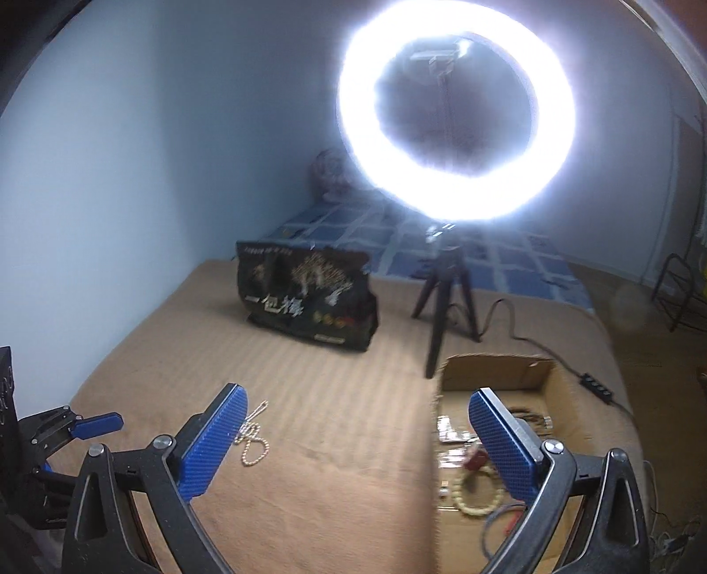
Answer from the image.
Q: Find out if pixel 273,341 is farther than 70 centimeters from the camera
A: Nope.
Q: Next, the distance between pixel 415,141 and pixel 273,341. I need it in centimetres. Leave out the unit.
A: 36.2
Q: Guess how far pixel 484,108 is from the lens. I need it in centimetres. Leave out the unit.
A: 19.9
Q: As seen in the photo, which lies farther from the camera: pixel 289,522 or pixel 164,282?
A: pixel 164,282
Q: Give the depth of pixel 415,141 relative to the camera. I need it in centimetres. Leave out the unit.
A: 26.4
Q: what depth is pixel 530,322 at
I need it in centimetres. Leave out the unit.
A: 43.6
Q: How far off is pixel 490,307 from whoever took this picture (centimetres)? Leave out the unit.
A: 48.1
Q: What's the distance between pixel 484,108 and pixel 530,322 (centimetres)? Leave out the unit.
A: 38.7
